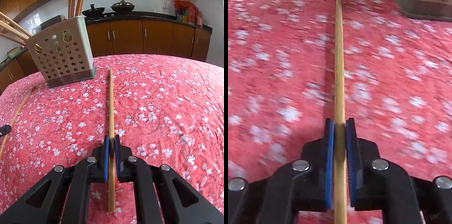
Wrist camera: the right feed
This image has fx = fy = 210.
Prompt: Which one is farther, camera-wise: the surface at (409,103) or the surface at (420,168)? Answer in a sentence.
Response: For the surface at (409,103) versus the surface at (420,168), the deeper object is the surface at (409,103).

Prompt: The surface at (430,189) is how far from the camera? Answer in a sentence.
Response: As far as I can tell, the surface at (430,189) is 7.2 centimeters from the camera.

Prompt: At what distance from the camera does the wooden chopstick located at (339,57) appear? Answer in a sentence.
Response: The wooden chopstick located at (339,57) lies at roughly 15.7 centimeters from the camera.

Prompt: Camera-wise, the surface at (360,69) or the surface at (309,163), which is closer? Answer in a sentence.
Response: When the surface at (360,69) and the surface at (309,163) are compared by distance to the camera, the closer is the surface at (309,163).

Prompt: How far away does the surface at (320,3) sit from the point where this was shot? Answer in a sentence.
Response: The range from the camera to the surface at (320,3) is 19.9 centimeters.

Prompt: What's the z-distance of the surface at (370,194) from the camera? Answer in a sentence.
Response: The surface at (370,194) sits 7.4 centimeters from the camera.

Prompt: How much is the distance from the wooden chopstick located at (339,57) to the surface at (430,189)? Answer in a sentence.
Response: As the crow flies, the wooden chopstick located at (339,57) to the surface at (430,189) is 11.8 centimeters.

